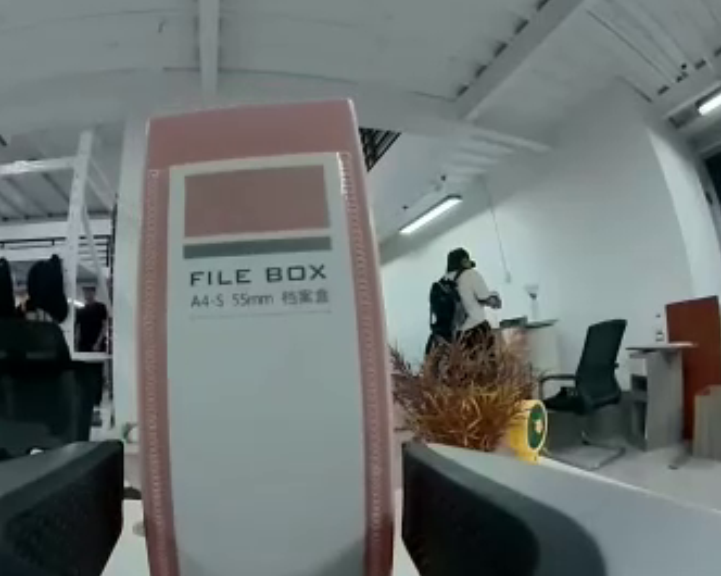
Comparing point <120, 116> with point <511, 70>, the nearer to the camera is point <120, 116>.
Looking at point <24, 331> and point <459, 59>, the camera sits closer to point <24, 331>.
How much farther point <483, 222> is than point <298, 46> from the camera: two hundred twenty-four centimetres.
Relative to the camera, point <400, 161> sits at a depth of three hundred fifty-seven centimetres.
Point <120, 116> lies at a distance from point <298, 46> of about one hundred twenty-eight centimetres.
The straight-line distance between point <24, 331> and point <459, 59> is two hundred ninety-seven centimetres.
